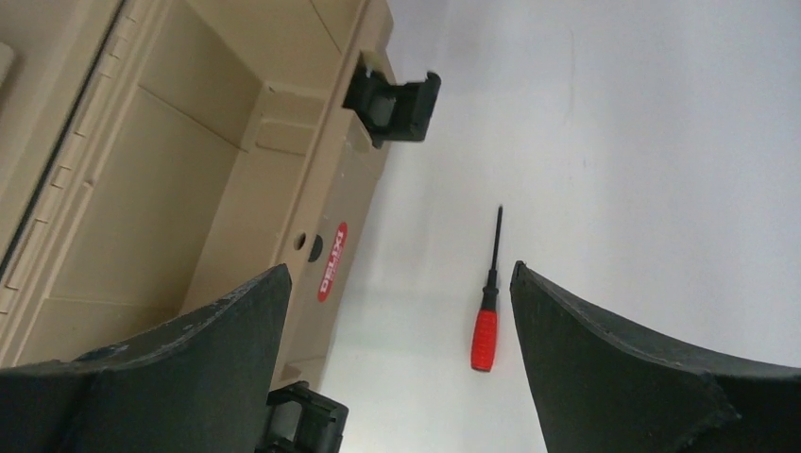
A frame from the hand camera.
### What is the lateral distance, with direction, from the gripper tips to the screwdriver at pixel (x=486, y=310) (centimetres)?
8.2 cm to the right

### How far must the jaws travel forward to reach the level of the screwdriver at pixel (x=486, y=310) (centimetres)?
10.2 cm

